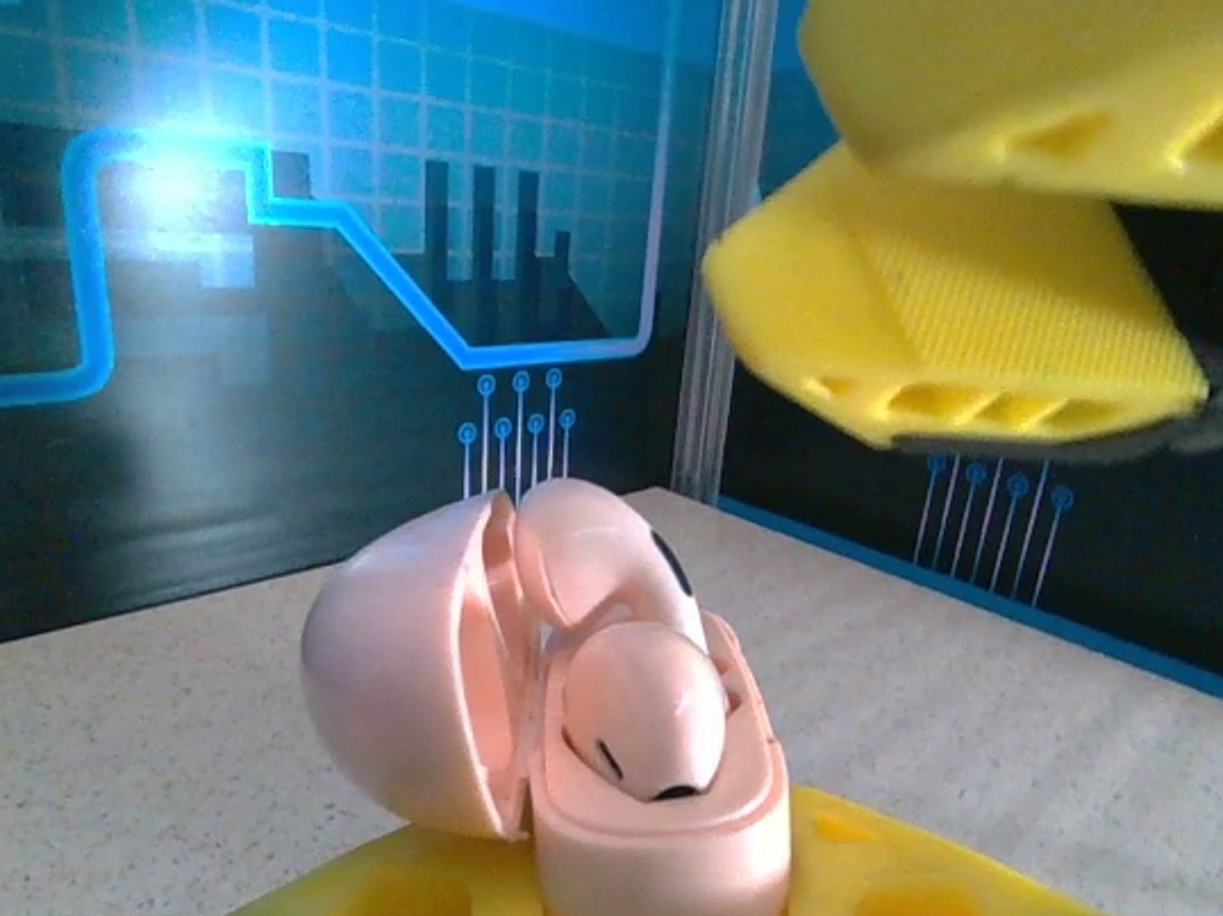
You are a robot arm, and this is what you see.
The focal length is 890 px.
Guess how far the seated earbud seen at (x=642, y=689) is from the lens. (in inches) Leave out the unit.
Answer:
2.7
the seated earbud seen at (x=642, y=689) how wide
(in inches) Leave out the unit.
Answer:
0.5
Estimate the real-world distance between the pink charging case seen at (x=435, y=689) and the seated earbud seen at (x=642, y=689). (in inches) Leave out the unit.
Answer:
0.6
